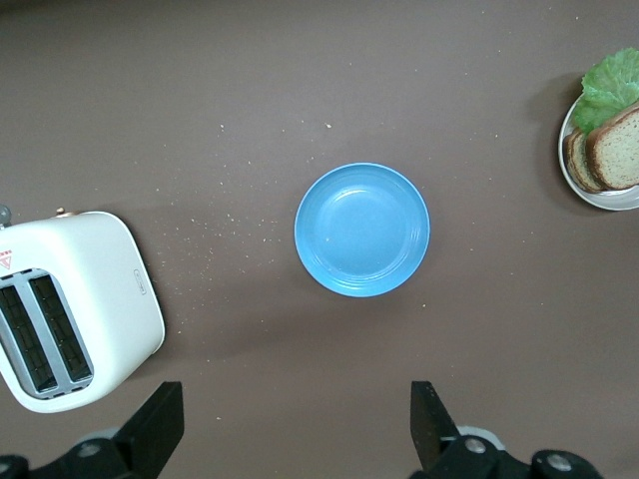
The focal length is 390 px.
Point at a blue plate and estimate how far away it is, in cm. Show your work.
Pixel: (362, 225)
Edges: (314, 277), (410, 181)
Span in the image = √((410 - 314)² + (277 - 181)²) = 136 px
True span ≈ 19.8 cm
Distance = focal length × true span / span in the image = 390 × 19.8 / 136 = 56.8 cm
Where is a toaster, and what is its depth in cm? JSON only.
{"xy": [81, 314], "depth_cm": 42.9}
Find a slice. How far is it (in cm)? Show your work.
Pixel: (611, 144)
Edges: (612, 118), (612, 189)
Span in the image = 189 - 118 = 71 px
True span ≈ 10.1 cm
Distance = focal length × true span / span in the image = 390 × 10.1 / 71 = 55.5 cm
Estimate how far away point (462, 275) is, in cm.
60.4
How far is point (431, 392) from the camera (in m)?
0.136
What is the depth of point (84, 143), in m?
0.557
